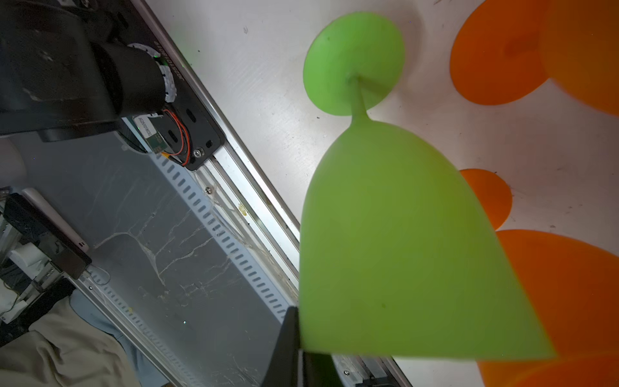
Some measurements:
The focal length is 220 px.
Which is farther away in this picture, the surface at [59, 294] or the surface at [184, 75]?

the surface at [59, 294]

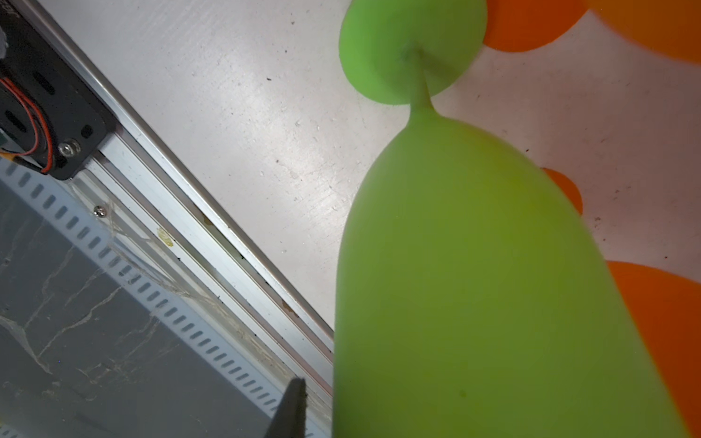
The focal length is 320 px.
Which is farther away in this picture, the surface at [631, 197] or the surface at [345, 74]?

the surface at [631, 197]

